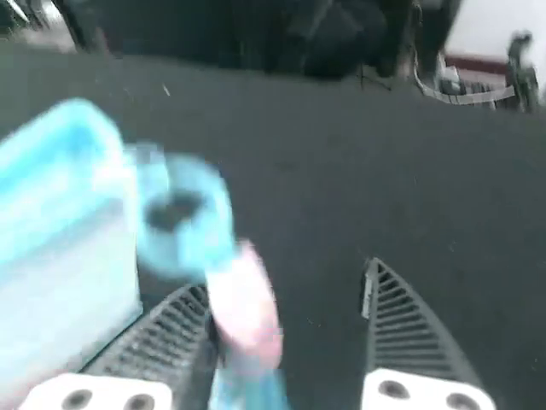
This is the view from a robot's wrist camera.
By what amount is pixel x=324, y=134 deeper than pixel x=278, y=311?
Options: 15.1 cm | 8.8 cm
8.8 cm

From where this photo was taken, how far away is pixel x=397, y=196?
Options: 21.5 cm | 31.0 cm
31.0 cm

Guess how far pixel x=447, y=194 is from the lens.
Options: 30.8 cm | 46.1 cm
30.8 cm

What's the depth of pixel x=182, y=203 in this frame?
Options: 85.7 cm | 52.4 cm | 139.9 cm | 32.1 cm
32.1 cm

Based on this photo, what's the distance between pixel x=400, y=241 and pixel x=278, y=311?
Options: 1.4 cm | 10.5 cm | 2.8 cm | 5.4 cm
10.5 cm

